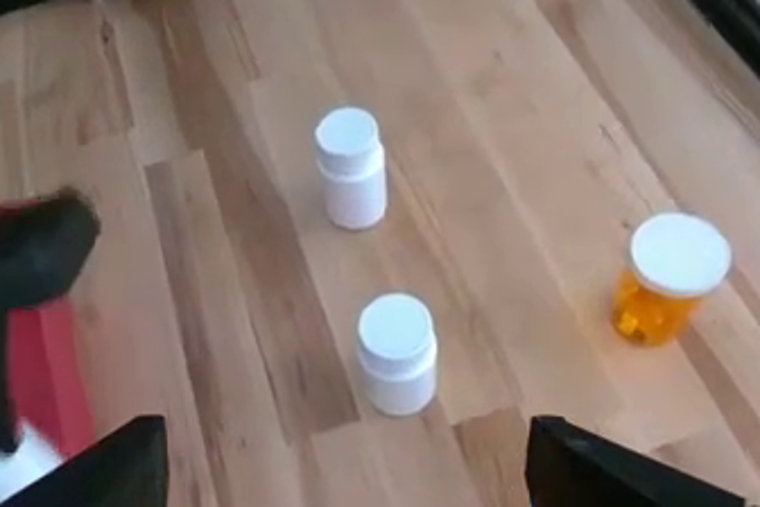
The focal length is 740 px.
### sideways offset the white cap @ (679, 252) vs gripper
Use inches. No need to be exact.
7 in to the right.

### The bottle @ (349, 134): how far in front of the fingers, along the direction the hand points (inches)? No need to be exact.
13 in.

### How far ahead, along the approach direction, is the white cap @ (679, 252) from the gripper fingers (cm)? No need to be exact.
25 cm.

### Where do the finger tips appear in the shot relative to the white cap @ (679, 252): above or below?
Below.

